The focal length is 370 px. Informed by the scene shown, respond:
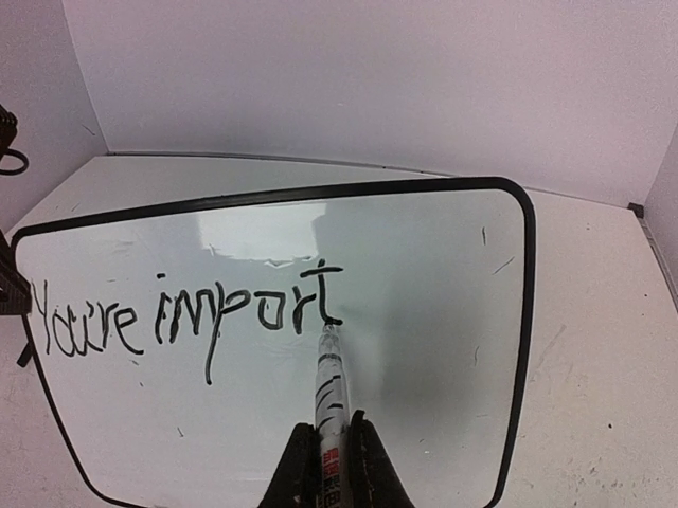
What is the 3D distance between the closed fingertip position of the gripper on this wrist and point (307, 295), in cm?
7.9

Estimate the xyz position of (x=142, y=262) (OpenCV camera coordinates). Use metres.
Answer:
(-0.094, 0.003, 0.165)

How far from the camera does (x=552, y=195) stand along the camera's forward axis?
0.484m

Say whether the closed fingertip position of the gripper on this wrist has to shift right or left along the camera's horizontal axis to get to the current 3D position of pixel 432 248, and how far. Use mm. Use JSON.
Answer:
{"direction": "right", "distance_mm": 42}

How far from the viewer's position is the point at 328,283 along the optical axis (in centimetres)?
16.3

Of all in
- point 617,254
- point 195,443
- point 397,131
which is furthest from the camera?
point 397,131

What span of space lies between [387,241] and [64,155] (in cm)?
86.2

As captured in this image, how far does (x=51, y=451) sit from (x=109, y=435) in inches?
6.21

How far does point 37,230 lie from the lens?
166 millimetres

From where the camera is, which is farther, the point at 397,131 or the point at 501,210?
the point at 397,131

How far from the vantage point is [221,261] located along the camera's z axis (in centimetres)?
16.3

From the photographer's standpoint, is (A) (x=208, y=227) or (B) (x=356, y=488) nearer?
(B) (x=356, y=488)

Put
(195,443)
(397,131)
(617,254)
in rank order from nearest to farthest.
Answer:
(195,443)
(617,254)
(397,131)

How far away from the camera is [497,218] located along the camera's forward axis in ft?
0.502

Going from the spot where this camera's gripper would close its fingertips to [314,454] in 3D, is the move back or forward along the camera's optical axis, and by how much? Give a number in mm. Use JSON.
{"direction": "back", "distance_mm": 18}

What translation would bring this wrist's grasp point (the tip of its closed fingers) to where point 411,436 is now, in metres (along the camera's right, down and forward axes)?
(0.040, 0.043, 0.079)

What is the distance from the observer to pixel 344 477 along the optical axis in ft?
0.219

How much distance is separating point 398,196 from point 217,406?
0.141 metres

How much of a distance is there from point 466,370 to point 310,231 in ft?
0.331

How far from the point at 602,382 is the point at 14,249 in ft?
1.569

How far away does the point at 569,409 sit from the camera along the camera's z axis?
10.00 inches

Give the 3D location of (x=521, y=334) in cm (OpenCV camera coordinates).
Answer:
(9.3, 3.8, 16.0)

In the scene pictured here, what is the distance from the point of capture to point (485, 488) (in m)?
0.174

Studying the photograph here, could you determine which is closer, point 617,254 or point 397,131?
point 617,254

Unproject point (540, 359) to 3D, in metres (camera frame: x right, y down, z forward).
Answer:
(0.196, 0.096, 0.296)

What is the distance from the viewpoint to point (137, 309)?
0.557 feet

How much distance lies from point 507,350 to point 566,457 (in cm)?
16.9
